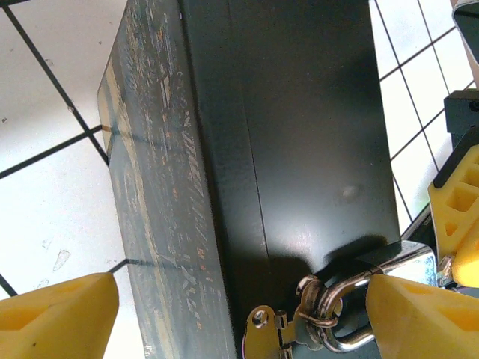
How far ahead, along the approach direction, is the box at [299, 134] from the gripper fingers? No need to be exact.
approx. 22 mm
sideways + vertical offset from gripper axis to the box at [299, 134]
right 18 mm and up 44 mm
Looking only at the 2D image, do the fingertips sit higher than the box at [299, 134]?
no
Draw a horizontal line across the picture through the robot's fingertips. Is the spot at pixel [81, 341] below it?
yes
